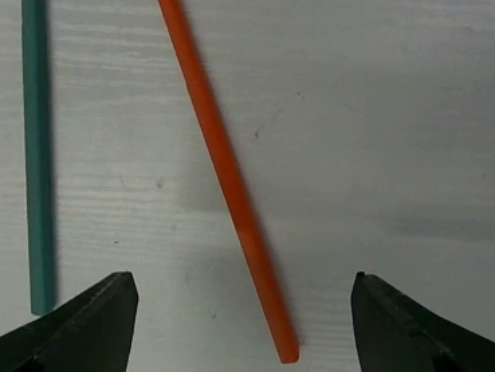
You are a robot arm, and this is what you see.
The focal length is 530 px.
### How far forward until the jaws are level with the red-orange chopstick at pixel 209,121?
around 4.0cm

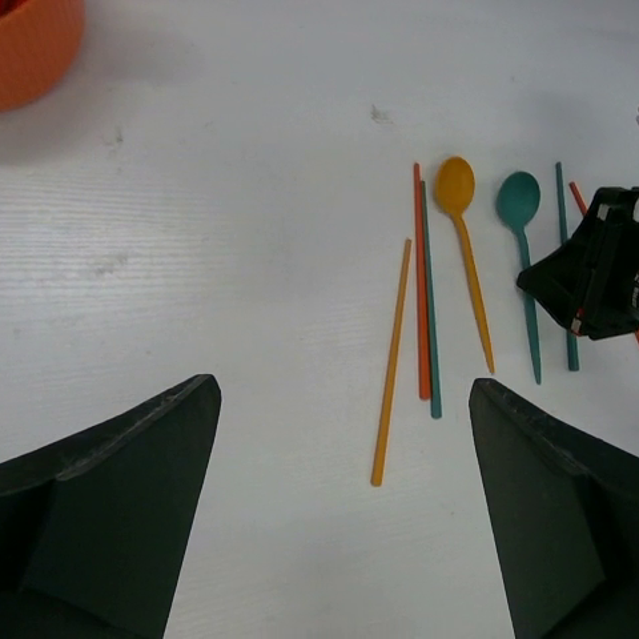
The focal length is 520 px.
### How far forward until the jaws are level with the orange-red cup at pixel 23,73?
around 20.7cm

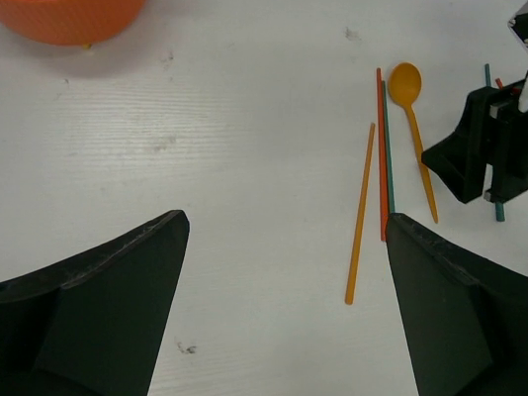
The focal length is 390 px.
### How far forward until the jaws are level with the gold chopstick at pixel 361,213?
around 14.0cm

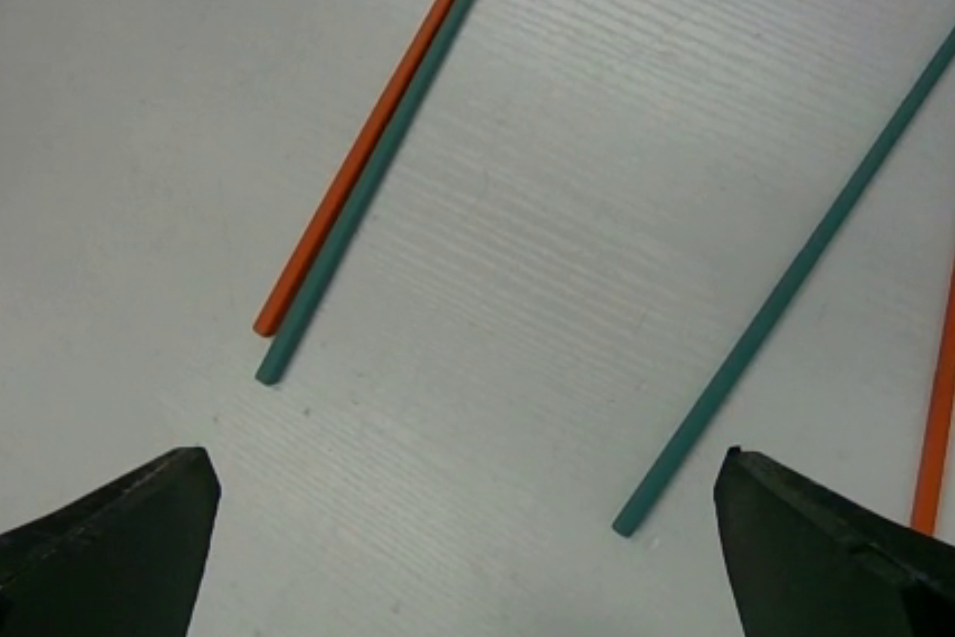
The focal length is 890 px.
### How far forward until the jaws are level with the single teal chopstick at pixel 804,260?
around 10.6cm

